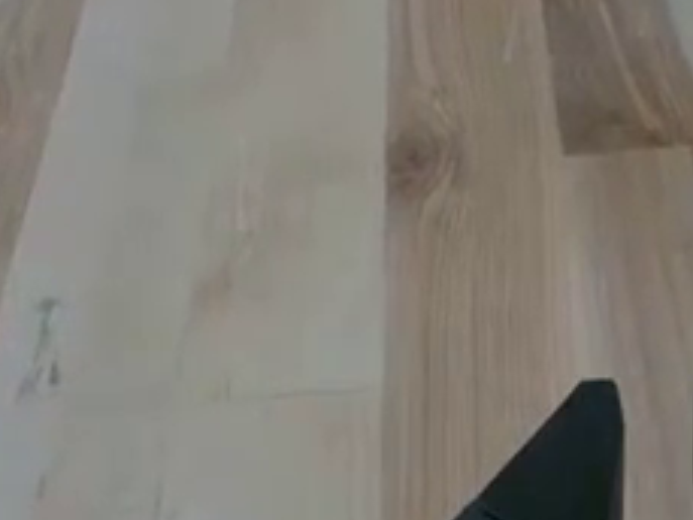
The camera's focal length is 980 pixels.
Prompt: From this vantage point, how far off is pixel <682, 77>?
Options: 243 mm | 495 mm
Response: 243 mm

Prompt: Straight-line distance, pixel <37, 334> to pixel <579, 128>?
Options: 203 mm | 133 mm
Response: 133 mm

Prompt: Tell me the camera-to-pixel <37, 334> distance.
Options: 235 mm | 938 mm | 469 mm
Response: 235 mm

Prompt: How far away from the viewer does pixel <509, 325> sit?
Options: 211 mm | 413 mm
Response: 211 mm

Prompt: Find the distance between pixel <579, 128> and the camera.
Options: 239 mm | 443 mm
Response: 239 mm

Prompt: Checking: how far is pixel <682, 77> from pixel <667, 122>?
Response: 17 mm

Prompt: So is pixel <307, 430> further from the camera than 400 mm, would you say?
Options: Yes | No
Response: No

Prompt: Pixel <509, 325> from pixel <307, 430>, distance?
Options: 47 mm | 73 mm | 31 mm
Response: 47 mm

